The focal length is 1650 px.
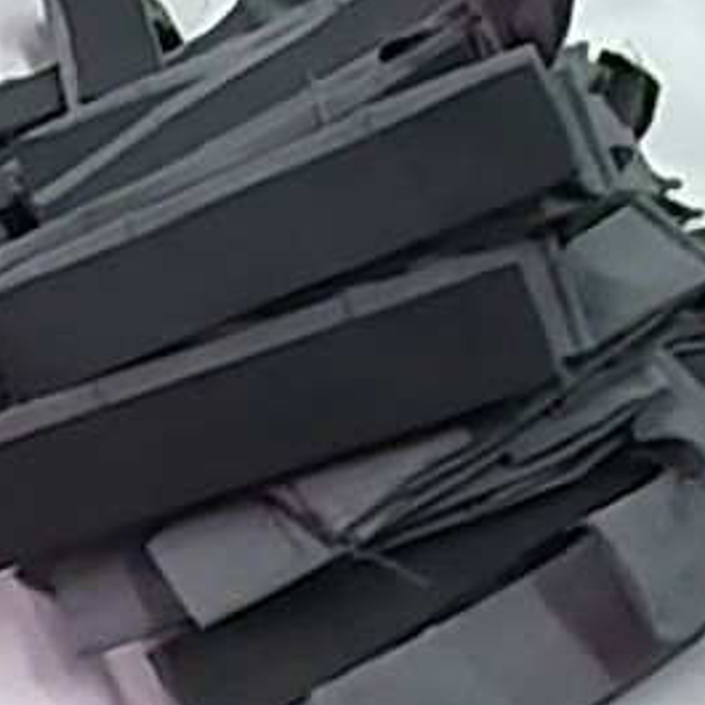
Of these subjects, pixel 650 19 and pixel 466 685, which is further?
pixel 650 19

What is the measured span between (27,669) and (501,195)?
0.21m

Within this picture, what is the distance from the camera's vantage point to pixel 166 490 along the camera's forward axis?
0.51m

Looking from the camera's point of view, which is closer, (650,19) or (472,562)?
(472,562)

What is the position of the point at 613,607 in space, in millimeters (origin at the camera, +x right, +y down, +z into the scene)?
(82, 80, 509)

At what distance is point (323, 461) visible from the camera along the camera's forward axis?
50.9cm

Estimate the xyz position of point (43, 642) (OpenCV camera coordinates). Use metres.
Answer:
(-0.100, 0.094, 0.527)

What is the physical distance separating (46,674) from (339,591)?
0.328 ft

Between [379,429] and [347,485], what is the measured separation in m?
0.02

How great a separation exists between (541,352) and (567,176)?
2.07 inches

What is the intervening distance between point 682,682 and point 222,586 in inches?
5.88

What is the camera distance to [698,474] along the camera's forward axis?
0.52m

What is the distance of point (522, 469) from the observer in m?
0.51

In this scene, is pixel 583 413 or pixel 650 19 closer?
pixel 583 413

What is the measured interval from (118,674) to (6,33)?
440 millimetres

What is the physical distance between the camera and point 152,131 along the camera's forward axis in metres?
0.59

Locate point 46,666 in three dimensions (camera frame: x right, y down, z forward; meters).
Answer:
(-0.098, 0.100, 0.518)

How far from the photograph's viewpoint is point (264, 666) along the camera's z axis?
48.6cm

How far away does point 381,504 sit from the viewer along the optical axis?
1.635 ft

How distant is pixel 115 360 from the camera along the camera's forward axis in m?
0.51

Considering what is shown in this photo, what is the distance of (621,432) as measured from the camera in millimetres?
512
